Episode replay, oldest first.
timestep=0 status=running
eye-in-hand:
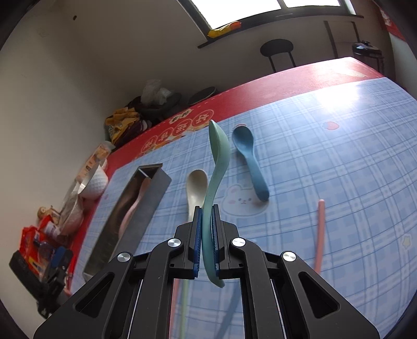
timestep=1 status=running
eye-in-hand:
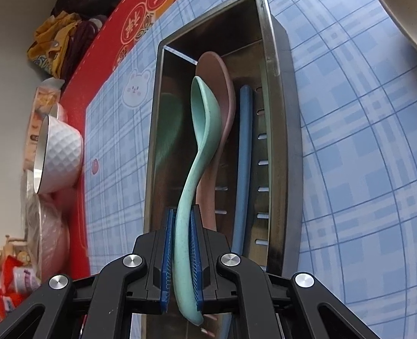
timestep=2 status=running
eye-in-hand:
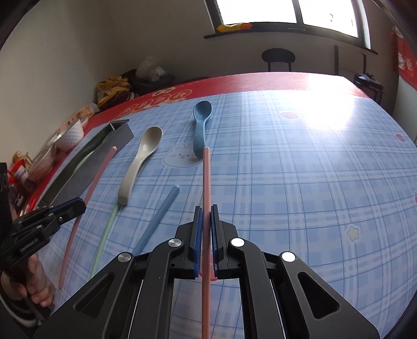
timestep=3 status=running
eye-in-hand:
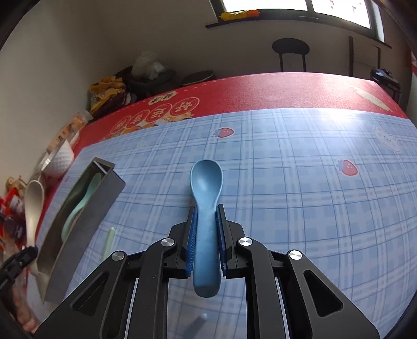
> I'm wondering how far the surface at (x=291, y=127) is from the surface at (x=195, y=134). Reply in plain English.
That's roughly 0.151m.
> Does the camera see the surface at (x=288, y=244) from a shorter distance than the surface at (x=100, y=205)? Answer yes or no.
Yes
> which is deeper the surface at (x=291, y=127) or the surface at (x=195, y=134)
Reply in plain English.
It would be the surface at (x=195, y=134).
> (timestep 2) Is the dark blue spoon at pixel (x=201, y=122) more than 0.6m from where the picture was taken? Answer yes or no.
No
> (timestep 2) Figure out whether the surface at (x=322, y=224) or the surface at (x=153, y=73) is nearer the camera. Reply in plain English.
The surface at (x=322, y=224), it seems.
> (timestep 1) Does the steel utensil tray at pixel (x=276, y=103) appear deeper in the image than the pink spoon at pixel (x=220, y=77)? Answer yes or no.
No
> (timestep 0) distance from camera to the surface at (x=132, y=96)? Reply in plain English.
I'd say 1.225m.
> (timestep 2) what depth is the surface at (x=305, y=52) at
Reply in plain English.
It's about 0.769m away.
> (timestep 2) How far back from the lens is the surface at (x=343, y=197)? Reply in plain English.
About 0.118m.
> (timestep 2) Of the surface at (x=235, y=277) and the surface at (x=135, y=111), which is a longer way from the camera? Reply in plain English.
It's the surface at (x=135, y=111).
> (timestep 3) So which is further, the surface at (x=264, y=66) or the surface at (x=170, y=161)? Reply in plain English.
The surface at (x=264, y=66), I'd say.
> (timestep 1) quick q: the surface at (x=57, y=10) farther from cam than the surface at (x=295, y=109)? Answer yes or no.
Yes
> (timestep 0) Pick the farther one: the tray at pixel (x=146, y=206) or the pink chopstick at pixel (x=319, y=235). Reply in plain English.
the tray
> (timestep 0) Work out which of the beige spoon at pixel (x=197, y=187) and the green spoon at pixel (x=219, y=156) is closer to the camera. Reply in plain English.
Should be the green spoon.
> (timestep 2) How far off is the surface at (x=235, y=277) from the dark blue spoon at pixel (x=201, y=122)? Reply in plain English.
Just about 0.216m.
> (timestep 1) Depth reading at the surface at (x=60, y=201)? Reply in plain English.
It's 0.409m away.
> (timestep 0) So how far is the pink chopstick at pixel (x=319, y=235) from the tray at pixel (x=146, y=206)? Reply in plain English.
The distance is about 0.261m.
